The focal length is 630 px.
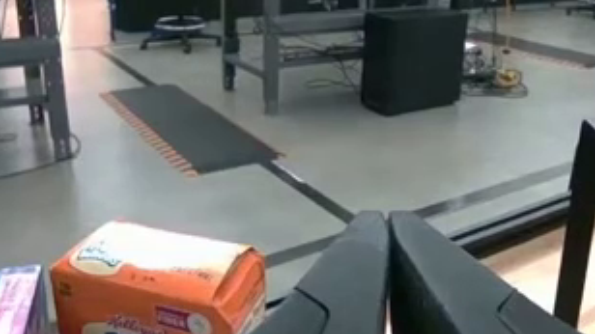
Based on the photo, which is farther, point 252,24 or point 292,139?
point 252,24

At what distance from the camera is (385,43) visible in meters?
3.612

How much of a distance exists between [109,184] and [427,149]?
5.210 ft

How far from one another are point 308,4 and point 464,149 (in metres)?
1.468

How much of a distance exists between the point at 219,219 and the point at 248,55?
2.243 m

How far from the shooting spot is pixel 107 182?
282.5cm

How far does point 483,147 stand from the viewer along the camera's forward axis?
10.839 ft

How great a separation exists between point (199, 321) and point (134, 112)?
3.660 metres

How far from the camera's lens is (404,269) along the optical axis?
8.5cm

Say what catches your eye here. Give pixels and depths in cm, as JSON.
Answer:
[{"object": "orange box", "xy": [157, 300], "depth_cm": 23.2}]

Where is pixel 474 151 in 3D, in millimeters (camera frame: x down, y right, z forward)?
(-83, 930, 3243)

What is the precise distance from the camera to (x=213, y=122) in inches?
142.25

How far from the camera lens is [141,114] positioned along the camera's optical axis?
12.171 ft

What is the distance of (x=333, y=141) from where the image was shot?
10.946ft

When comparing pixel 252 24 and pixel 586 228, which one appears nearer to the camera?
pixel 586 228

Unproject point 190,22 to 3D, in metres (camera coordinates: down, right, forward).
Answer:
(-1.239, -0.909, 5.341)

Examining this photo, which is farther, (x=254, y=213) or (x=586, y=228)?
(x=254, y=213)

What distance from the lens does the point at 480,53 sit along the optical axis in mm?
4768
